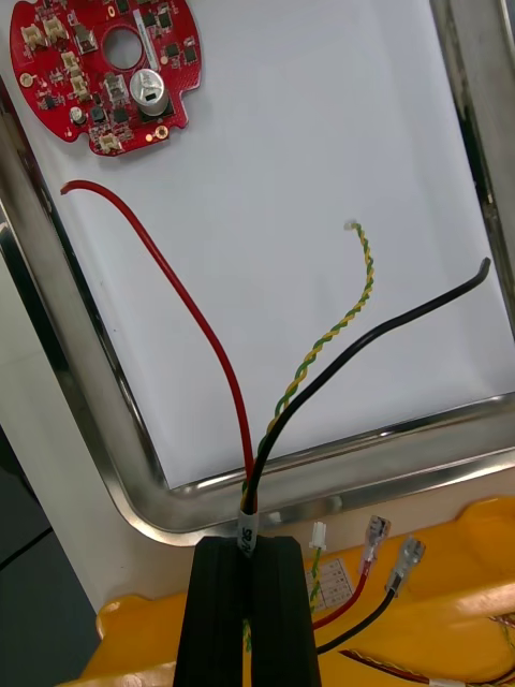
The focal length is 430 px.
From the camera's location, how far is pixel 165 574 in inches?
11.22

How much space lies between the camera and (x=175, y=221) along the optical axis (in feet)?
0.74

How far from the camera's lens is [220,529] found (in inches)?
9.15

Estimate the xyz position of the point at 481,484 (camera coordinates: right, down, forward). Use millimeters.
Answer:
(137, 83, 247)

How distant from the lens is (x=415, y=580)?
0.704 feet

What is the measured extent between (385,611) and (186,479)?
12.7cm

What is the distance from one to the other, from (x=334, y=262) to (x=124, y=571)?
0.25m

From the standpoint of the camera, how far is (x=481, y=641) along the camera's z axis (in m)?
0.27

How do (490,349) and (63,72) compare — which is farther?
(490,349)

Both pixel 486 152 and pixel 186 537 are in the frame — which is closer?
pixel 486 152

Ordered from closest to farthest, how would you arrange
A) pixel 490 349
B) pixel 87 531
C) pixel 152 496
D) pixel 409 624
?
1. pixel 409 624
2. pixel 490 349
3. pixel 152 496
4. pixel 87 531

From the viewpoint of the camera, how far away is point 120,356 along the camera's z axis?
24.6 cm

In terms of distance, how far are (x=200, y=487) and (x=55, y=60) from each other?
24.0 cm

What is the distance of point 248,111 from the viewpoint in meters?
0.21

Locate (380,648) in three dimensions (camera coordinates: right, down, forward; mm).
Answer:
(87, 201, 275)

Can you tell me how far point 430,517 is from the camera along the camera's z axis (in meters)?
0.25

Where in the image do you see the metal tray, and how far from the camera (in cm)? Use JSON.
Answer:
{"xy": [96, 429], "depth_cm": 22.6}

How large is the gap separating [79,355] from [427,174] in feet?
0.66
